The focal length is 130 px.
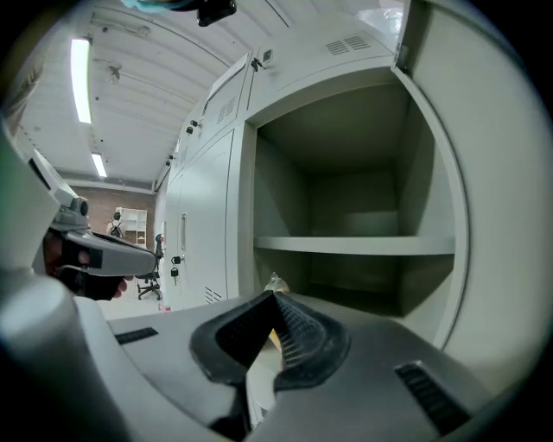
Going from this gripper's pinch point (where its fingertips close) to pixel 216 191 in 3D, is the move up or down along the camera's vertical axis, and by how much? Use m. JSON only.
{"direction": "up", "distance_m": 0.112}

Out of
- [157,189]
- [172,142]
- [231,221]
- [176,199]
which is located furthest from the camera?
[157,189]

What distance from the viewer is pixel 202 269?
24.4 cm

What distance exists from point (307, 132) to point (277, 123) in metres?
0.07

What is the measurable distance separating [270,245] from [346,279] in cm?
39.1

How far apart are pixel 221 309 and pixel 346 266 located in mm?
485

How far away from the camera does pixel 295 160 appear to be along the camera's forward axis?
15.00 inches

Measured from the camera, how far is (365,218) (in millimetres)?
407

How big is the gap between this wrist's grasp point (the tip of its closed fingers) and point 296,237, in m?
0.10

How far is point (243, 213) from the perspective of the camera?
18.9 cm

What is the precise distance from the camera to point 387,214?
364mm

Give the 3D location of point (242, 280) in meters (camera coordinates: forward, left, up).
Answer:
(0.182, 0.051, -0.084)

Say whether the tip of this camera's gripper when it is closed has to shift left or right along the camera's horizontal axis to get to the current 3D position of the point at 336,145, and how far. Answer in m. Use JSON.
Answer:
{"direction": "right", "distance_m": 0.161}

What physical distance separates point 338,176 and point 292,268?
0.38 meters

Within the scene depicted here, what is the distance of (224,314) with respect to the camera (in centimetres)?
6.3

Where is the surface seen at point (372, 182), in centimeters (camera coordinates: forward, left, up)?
(39.2, -34.1, 14.5)

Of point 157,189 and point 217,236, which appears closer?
point 217,236

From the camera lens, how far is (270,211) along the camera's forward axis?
29.5 cm

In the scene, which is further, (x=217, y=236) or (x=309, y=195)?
(x=309, y=195)

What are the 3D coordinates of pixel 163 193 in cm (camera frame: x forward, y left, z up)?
(280.6, 302.0, 79.4)

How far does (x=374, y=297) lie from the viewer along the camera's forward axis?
13.16 inches

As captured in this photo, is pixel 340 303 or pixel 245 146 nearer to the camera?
pixel 245 146

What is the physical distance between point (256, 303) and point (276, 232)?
22.9 cm

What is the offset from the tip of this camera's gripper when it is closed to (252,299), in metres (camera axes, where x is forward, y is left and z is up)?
(-0.012, 0.012, -0.007)

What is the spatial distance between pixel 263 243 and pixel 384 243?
0.18m

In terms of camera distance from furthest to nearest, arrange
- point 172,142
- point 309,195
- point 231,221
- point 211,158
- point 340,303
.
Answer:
point 172,142 → point 309,195 → point 340,303 → point 211,158 → point 231,221

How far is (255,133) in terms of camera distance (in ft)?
0.68
